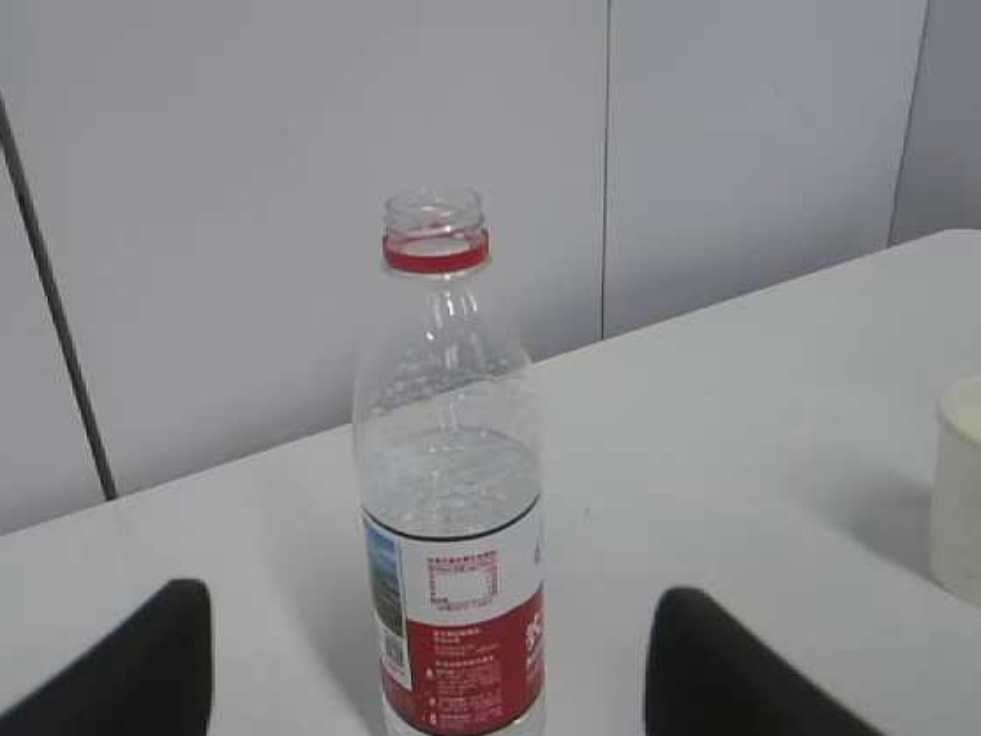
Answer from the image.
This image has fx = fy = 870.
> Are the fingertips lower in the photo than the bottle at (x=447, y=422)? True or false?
True
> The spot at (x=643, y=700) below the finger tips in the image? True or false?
True
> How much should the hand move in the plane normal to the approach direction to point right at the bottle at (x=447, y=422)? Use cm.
Right by 0.4 cm, down by 2.5 cm
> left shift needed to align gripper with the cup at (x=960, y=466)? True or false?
False
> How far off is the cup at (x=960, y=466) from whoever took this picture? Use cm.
About 36.4 cm
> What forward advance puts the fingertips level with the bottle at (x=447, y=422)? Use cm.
About 13.0 cm
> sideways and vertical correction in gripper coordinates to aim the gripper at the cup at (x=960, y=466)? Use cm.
Right by 22.0 cm, down by 8.6 cm
